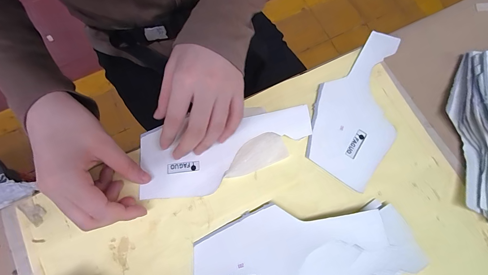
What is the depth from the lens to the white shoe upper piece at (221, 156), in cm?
28.3
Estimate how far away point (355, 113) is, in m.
0.30
